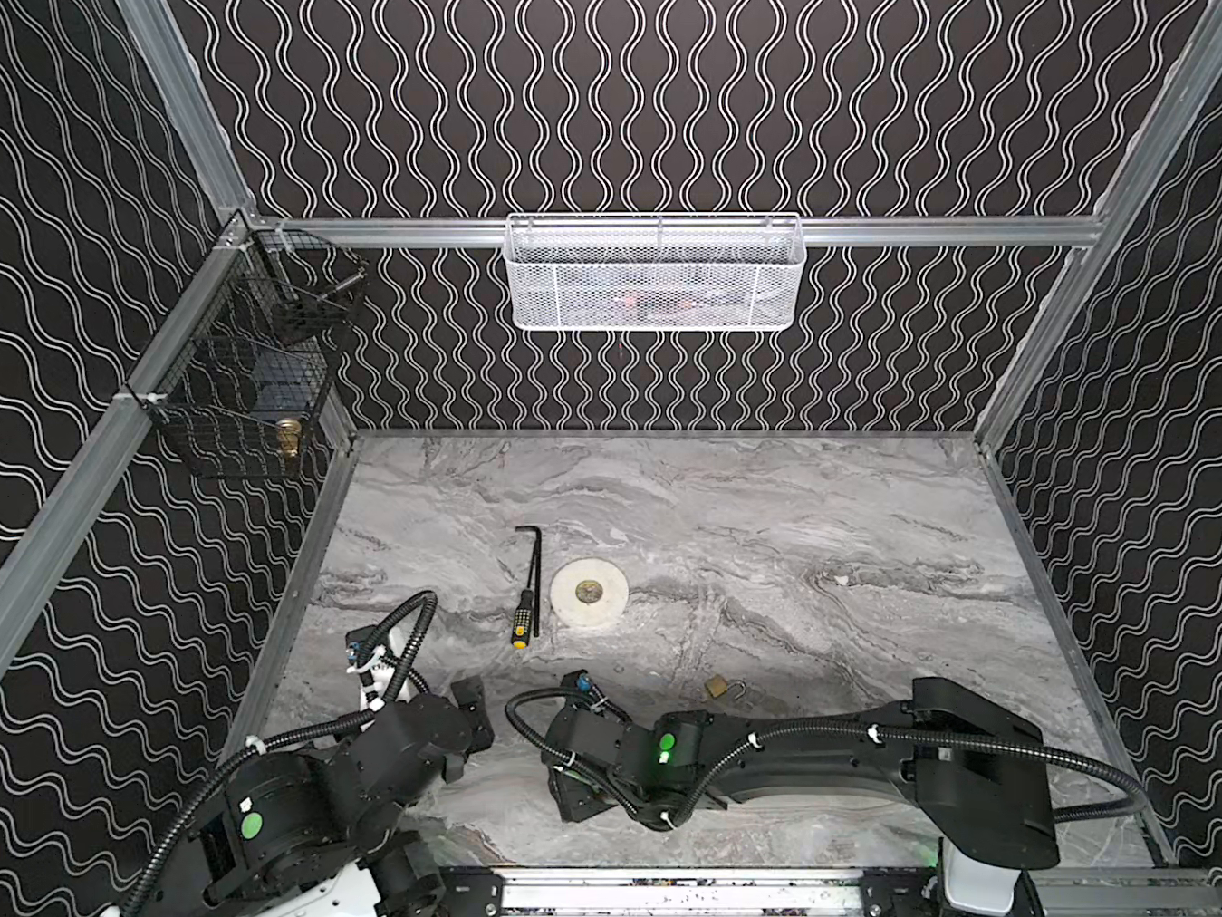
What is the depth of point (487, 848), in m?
0.803
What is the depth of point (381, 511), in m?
1.128
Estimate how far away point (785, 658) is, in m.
0.955
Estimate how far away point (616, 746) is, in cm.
61.6
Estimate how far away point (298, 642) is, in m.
0.971
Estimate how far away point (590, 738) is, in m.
0.606
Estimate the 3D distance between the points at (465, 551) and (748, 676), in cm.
47.3
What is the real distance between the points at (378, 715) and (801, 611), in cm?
66.9
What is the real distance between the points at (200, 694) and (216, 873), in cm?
51.2
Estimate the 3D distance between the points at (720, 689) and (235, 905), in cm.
61.0
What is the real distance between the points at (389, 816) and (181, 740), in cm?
49.8
